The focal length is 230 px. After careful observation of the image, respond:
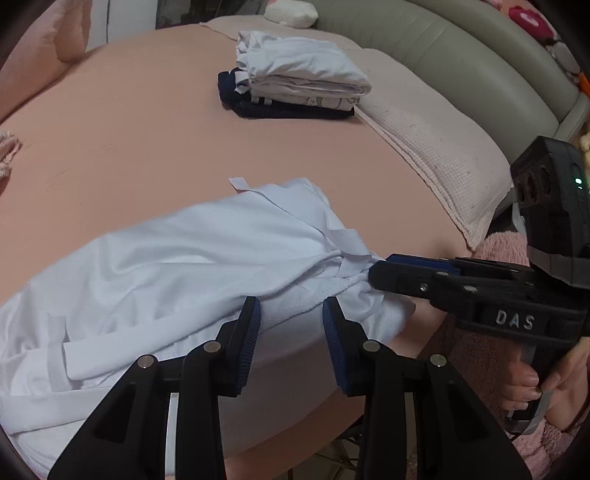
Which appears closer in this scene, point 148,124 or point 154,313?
point 154,313

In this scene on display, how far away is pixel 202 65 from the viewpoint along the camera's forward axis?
35.1 centimetres

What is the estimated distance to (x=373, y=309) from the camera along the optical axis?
0.143 m

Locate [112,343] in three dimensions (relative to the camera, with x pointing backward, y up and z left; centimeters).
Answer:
(-10.0, -6.0, 11.0)

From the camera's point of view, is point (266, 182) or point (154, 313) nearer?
point (154, 313)

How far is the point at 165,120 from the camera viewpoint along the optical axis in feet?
0.775

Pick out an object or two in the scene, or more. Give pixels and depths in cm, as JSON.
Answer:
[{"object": "bed", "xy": [147, 122], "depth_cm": 22.8}, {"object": "pale waffle-weave blanket", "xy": [435, 147], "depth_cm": 30.1}, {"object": "crumpled white cotton garment", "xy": [192, 251], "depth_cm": 14.6}]

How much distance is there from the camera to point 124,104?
0.239 meters

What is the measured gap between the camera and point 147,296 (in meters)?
0.118

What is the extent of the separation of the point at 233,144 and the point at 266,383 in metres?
0.240

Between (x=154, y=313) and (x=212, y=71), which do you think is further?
(x=212, y=71)

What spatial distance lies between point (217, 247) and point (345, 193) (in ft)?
0.513

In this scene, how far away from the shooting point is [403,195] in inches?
10.78

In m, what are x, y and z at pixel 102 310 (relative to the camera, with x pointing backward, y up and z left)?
(-0.112, -0.043, 0.128)

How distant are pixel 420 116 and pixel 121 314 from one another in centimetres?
52.3

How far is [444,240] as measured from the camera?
0.254m

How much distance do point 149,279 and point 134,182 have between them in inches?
4.74

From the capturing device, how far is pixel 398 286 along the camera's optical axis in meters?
0.125
